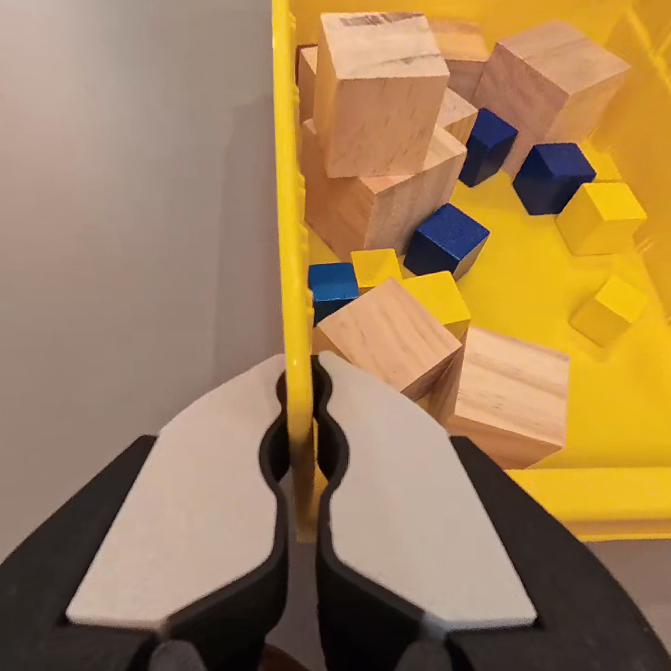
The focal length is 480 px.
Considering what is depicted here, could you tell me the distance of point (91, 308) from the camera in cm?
21.2

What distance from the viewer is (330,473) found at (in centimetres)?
9.8

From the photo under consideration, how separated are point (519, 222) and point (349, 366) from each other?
0.19 m

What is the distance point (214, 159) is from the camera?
0.905ft

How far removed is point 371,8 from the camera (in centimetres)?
29.1

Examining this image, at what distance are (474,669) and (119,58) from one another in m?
0.36

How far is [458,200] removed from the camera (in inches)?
10.89

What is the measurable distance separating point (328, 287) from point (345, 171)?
45 millimetres

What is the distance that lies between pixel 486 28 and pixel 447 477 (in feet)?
1.00

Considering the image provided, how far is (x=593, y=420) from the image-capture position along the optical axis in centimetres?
21.5

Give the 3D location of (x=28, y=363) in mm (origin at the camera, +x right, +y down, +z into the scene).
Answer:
(-129, 13, 194)

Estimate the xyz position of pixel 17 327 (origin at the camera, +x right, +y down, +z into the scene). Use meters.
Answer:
(-0.138, -0.002, 0.202)

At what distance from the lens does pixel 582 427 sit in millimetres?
212

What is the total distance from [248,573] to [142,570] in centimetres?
1.5

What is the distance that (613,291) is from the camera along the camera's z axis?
0.754 ft

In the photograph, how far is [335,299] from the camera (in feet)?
0.66

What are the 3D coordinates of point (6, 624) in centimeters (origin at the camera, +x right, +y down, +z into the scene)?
(-4.3, 3.7, 5.5)
